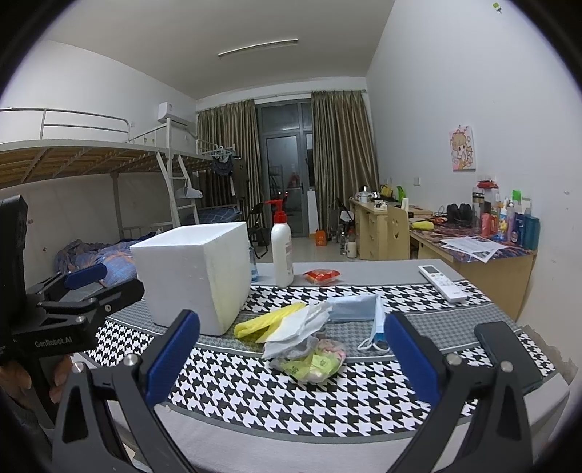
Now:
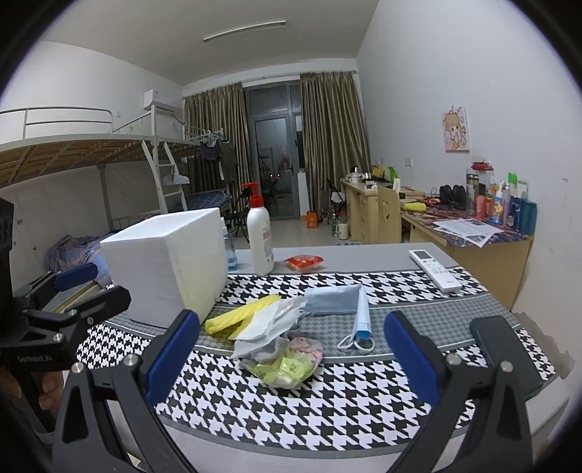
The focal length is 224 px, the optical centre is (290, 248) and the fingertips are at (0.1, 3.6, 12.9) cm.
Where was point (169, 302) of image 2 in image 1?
[202, 306]
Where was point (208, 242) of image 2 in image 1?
[237, 253]
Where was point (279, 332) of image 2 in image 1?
[310, 332]
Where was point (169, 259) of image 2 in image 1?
[205, 266]
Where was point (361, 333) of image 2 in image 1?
[379, 336]
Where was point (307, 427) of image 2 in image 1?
[335, 417]
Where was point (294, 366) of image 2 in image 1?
[323, 362]
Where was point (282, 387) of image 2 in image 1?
[311, 382]
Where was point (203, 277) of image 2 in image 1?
[234, 286]
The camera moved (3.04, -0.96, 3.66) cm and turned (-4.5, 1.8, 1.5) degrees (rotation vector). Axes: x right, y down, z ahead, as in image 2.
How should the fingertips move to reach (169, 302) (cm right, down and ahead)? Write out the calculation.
In image 1: (202, 306)
Lens distortion: too large to triangulate
Depth: about 30.0 cm
Right of the camera: about -18.6 cm
Down from the camera: about 8.3 cm
Offset = (right, down, depth) - fingertips = (-18.6, 8.3, 30.0) - (0.1, 3.6, 12.9) = (-18.7, 4.7, 17.1) cm
If I closed now, would that point be between the fingertips? no
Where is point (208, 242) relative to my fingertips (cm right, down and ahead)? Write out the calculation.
In image 1: (237, 253)
Lens distortion: too large to triangulate
Depth: about 35.0 cm
Right of the camera: about -13.6 cm
Down from the camera: about -0.9 cm
Offset = (right, down, depth) - fingertips = (-13.6, -0.9, 35.0) - (0.1, 3.6, 12.9) = (-13.7, -4.5, 22.1) cm
If I closed now, would that point be between the fingertips? no
